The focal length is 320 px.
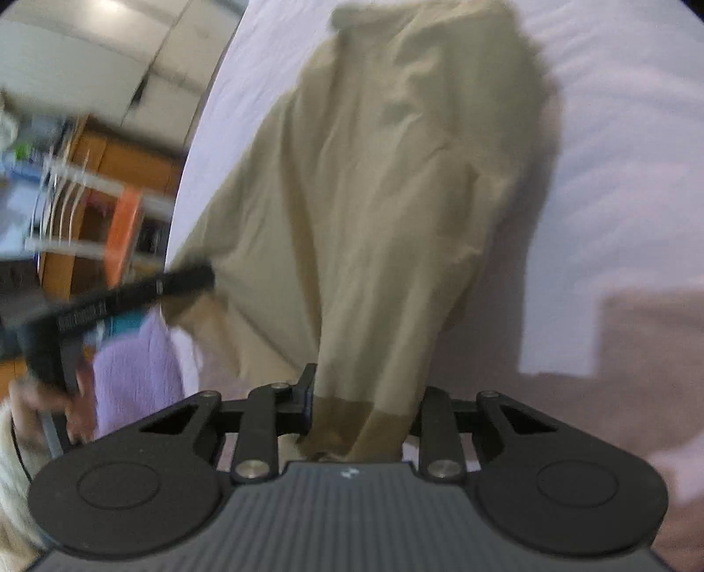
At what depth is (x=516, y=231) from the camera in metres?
0.153

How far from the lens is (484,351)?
15.7 cm

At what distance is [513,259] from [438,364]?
0.069m

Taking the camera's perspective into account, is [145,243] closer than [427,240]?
No

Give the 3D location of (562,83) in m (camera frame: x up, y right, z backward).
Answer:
(0.128, 0.132, -0.135)

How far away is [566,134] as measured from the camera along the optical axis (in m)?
0.136

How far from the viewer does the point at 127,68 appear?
3.399ft

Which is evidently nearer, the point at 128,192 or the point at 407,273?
the point at 407,273

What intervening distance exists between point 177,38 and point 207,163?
1.684 meters

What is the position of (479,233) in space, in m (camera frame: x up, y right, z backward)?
(0.022, 0.048, -0.112)

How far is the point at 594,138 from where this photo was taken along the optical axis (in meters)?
0.126

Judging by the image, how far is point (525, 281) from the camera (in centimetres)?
14.8

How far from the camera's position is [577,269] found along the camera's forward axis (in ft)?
0.433

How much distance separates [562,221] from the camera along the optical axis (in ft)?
0.453

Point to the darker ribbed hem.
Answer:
[348, 423]

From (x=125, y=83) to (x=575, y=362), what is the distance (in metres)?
1.853

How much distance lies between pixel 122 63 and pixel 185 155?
26.34 inches

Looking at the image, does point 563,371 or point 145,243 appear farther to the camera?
point 145,243
